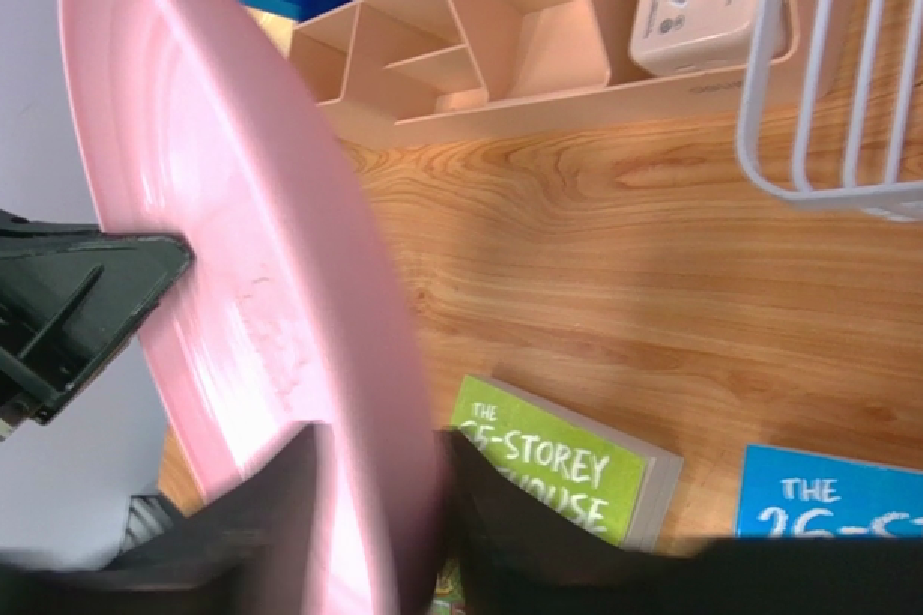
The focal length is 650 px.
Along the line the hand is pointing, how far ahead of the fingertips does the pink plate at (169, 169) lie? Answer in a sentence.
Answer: Projected onto the approach axis, the distance from the fingertips to the pink plate comes to 9.8 centimeters.
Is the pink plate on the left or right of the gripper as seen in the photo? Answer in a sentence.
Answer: The lateral correction needed for the pink plate is to the left.
